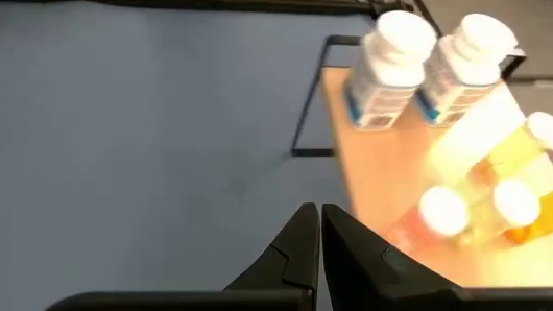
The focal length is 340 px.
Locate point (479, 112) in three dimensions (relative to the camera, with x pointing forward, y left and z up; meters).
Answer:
(0.306, -0.187, 0.040)

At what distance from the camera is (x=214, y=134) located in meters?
0.44

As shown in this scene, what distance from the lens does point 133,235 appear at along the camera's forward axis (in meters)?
0.35

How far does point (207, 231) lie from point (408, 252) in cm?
22.0

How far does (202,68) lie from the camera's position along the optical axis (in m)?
0.50

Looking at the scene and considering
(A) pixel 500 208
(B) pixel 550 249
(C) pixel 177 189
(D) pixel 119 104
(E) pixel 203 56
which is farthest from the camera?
(E) pixel 203 56

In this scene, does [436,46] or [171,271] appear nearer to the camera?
[436,46]

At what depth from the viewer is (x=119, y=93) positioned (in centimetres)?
45.2

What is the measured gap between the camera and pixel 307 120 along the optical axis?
46.9 cm

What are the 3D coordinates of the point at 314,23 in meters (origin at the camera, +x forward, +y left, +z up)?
(0.591, -0.066, 0.226)

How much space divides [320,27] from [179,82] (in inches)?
10.39

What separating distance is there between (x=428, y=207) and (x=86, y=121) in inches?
15.76

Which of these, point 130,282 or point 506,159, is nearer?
point 506,159

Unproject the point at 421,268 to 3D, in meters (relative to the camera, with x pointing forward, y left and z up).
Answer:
(0.064, -0.028, -0.022)

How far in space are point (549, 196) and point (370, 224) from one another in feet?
0.38

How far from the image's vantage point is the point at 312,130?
0.46 m

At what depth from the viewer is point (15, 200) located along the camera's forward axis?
1.177 feet

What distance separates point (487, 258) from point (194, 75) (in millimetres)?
410

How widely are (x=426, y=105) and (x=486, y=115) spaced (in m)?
0.07

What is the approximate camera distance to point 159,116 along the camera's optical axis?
0.44 metres

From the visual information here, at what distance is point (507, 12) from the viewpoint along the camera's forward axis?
2336mm

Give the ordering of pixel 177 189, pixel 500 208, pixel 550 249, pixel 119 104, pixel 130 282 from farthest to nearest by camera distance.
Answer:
pixel 119 104, pixel 177 189, pixel 130 282, pixel 550 249, pixel 500 208

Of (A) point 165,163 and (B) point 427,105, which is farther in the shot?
(A) point 165,163
